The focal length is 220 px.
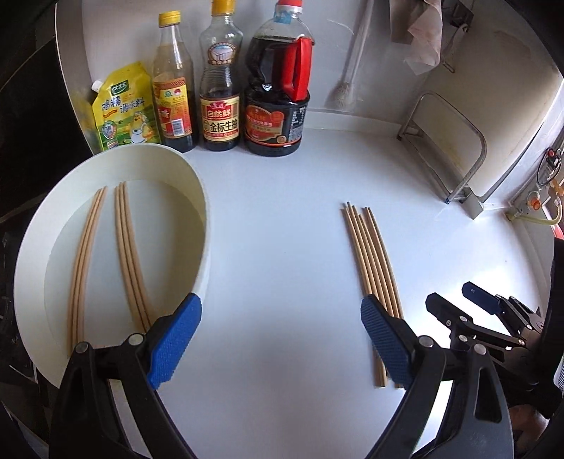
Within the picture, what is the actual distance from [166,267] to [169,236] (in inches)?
1.44

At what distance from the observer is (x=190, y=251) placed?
0.701 feet

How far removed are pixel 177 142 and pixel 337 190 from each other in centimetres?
27.3

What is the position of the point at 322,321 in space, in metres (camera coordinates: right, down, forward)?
(0.044, 0.090, 0.215)

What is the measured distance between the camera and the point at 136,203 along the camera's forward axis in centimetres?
23.5

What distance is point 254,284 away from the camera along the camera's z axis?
22.9 centimetres

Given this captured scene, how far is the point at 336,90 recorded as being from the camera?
348 millimetres

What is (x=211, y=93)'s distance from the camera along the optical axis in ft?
0.824

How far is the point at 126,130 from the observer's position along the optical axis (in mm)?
277

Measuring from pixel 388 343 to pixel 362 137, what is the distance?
1.496ft

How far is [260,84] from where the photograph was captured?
246 mm

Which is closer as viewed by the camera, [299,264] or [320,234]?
[299,264]

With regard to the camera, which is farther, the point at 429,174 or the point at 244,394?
the point at 429,174

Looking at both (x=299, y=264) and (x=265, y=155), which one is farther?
(x=265, y=155)

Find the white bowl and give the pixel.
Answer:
(203, 226)

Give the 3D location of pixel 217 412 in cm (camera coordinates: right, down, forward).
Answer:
(-6.2, 17.0, 15.1)

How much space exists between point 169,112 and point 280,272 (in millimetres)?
280

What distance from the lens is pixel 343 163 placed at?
359mm
